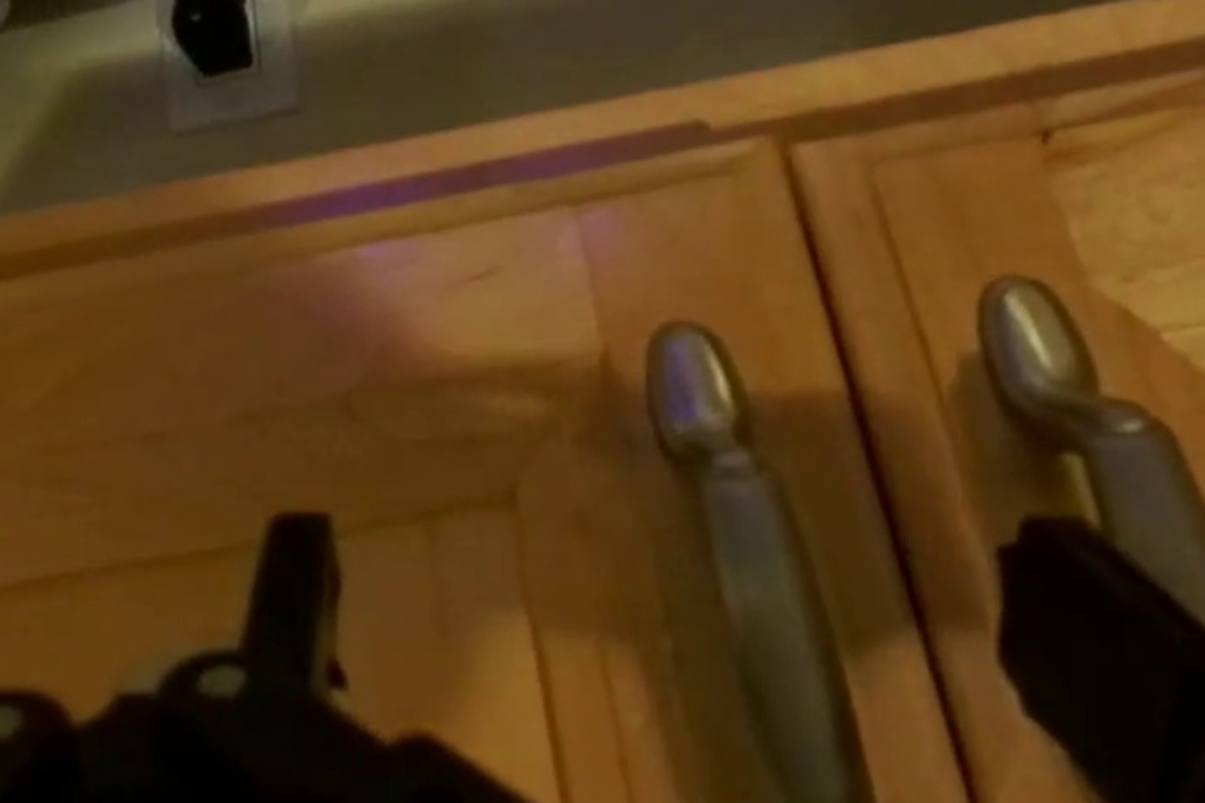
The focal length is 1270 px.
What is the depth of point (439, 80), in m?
0.637
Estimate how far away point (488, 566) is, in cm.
20.7
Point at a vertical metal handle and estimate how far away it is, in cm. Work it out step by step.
Pixel: (697, 403)
Opposite edges: (722, 593), (809, 564)
Span in pixels = sqrt((809 - 722)^2 + (593 - 564)^2) = 92 px
Real span: about 1.3 cm
Distance = focal length * real span / span in pixels = 1270 * 1.3 / 92 = 17.9 cm
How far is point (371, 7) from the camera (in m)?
0.659
